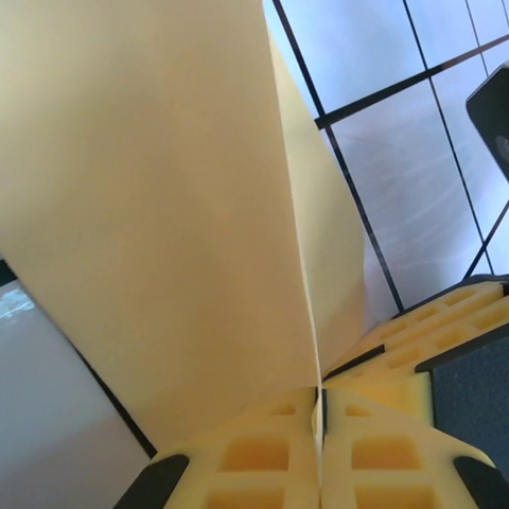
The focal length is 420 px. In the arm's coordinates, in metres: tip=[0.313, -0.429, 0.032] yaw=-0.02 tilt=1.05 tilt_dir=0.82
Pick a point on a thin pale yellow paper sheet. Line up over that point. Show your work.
Thin pale yellow paper sheet: pixel (137, 202)
Spot straight below the gripper: (264, 403)
Offset right in the image: about -0.037 m
Offset up in the image: about 0.044 m
Image right, in the arm's axes = (cos(yaw), sin(yaw)) = (cos(-0.02), sin(-0.02)) = (1.000, -0.020)
Image up, in the arm's axes = (-sin(yaw), cos(yaw)) = (0.020, 1.000)
Move = offset right * image right + offset up * image up = -0.037 * (1.000, -0.020) + 0.044 * (0.020, 1.000) = (-0.036, 0.045) m
New position = tip + move = (0.313, -0.429) + (-0.036, 0.045) = (0.277, -0.384) m
Length of the move = sqrt((-0.036)^2 + 0.045^2) = 0.058 m
Already lined up (within 0.02 m)? 0.058 >= 0.02, so no
